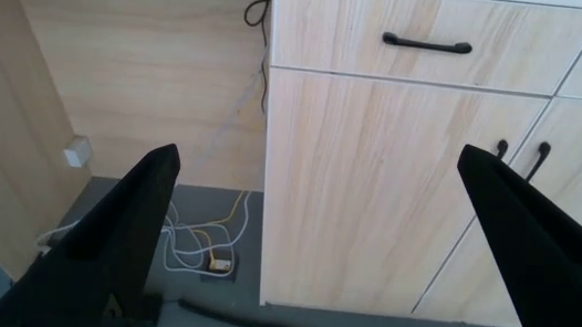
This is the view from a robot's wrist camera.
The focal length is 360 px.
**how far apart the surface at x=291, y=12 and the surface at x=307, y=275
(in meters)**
0.644

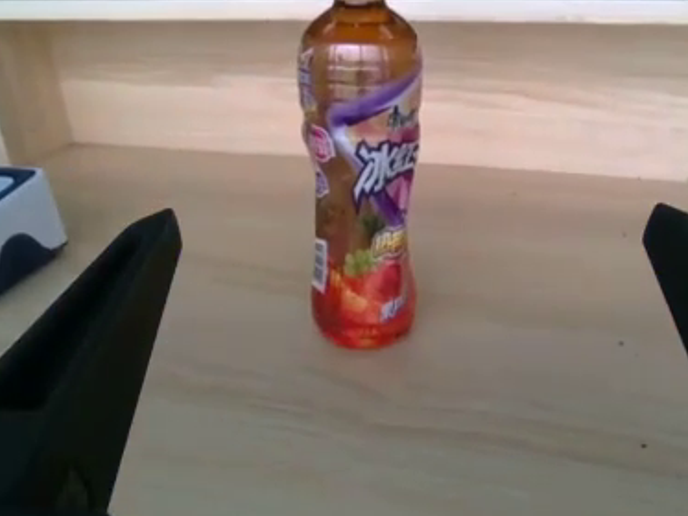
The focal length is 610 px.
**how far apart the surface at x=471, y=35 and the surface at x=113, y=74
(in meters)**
0.409

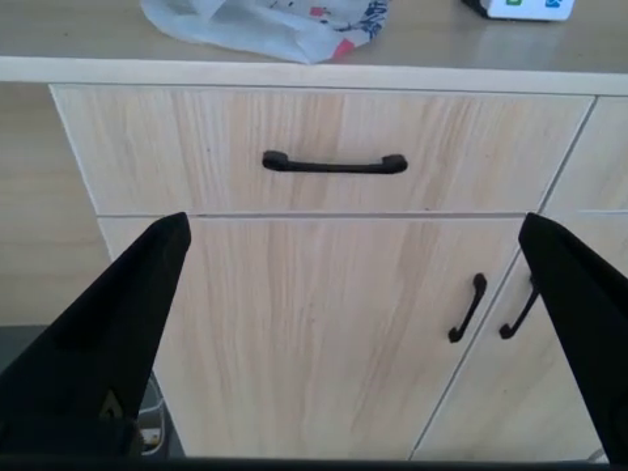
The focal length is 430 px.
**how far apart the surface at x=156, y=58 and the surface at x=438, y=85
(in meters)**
0.215

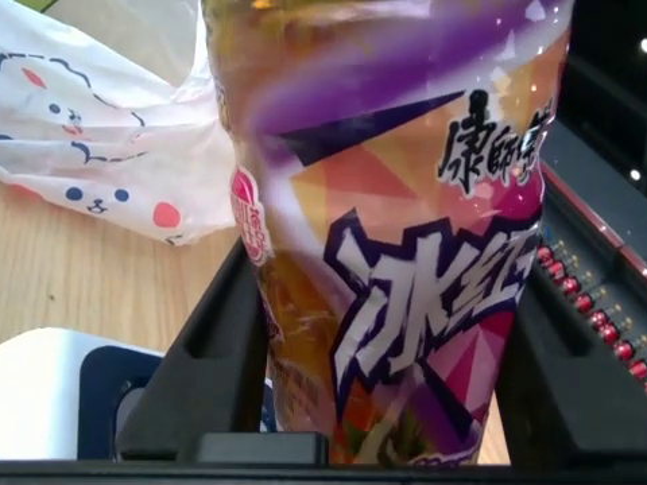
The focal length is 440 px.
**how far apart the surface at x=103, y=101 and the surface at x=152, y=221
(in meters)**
0.083

